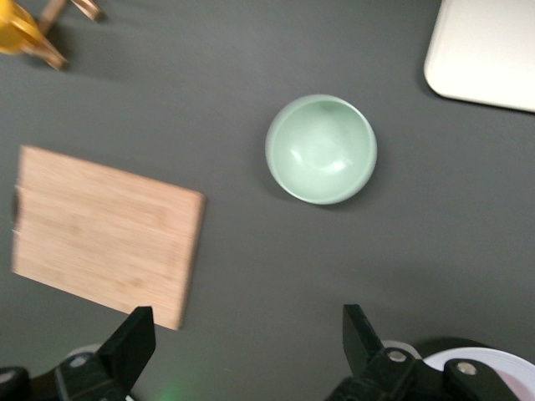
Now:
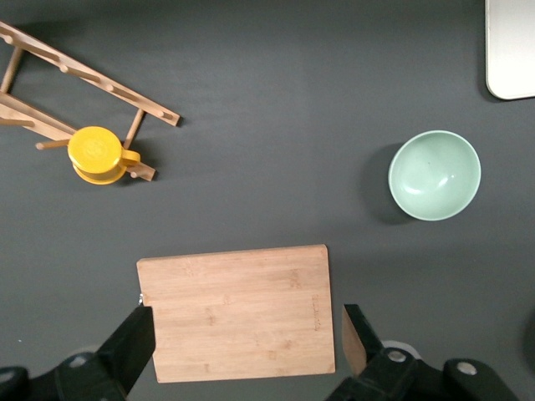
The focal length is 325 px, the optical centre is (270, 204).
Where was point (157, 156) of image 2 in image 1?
[71, 47]
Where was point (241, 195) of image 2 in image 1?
[137, 114]
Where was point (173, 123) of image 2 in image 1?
[89, 15]
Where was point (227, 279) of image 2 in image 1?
[99, 193]
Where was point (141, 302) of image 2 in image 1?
[17, 188]
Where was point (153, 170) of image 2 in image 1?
[63, 59]
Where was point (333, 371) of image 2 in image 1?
[172, 327]
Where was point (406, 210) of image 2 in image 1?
[279, 179]
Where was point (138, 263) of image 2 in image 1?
[23, 147]
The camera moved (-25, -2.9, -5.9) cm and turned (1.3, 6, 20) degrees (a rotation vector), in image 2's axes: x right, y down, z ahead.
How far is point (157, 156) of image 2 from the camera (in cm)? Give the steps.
Match in image 1: (71, 47)
Lens distortion: small
Without the rotation = (71, 47) rotated by (-1.3, -6, -20) degrees = (-22, 132)
Parallax in x = -22 − 157 = -179 px
Pixels from centre = -22 − 270 = -292 px
Depth = (focal length × move right − pixels from centre × move ahead) ÷ parallax = (325 × (-25) − (-292) × (-5.9)) ÷ (-179) = (-8125 − 1722.8) ÷ (-179) = -9847.8 ÷ (-179) = 55.0 cm
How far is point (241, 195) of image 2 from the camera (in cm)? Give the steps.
Match in image 1: (137, 114)
Lens distortion: small
Without the rotation = (137, 114) rotated by (-1.3, -6, -20) degrees = (73, 176)
Parallax in x = 73 − 241 = -168 px
Pixels from centre = 73 − 270 = -197 px
Depth = (focal length × move right − pixels from centre × move ahead) ÷ parallax = (325 × (-25) − (-197) × (-5.9)) ÷ (-168) = (-8125 − 1162.3) ÷ (-168) = -9287.3 ÷ (-168) = 55.3 cm
